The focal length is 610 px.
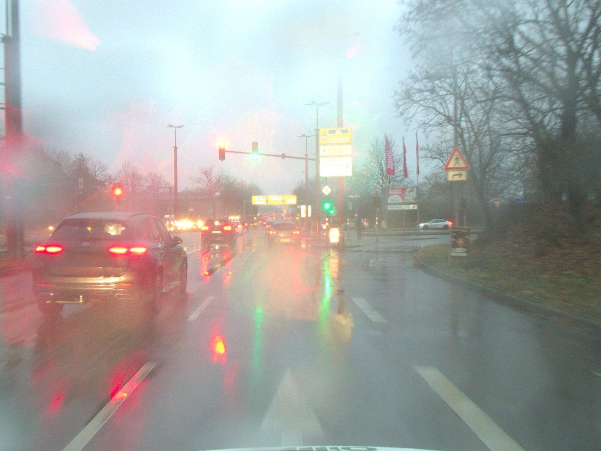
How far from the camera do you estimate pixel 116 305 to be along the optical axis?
8478mm

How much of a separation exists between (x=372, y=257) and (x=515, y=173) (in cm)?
1636

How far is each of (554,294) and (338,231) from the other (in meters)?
24.7

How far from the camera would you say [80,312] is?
8.39 metres

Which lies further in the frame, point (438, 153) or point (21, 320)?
point (438, 153)

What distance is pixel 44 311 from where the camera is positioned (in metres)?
8.45

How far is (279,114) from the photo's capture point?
1489 inches

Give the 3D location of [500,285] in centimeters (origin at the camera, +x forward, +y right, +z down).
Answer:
(1358, 448, 128)

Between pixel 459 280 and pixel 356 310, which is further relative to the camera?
pixel 356 310

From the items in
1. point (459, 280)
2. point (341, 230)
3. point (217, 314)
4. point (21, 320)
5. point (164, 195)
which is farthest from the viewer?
point (164, 195)

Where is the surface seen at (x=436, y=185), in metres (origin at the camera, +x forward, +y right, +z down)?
(19.87, 4.44, -1.24)

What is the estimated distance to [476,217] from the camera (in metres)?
19.6

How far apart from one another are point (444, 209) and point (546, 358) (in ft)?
43.2

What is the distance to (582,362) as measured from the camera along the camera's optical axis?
6925 mm

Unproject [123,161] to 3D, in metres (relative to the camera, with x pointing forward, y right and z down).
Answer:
(8.63, -2.53, -0.86)

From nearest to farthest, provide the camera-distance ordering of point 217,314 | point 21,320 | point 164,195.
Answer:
point 21,320 → point 217,314 → point 164,195

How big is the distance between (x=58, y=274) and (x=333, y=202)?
99.4ft

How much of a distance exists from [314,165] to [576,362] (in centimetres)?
3165

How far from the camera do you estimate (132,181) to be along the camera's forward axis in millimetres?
8639

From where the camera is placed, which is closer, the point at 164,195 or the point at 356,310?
the point at 356,310

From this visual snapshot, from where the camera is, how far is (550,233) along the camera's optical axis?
18.1 metres

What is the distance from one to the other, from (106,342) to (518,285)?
9.13 meters

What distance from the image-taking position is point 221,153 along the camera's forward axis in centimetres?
3782
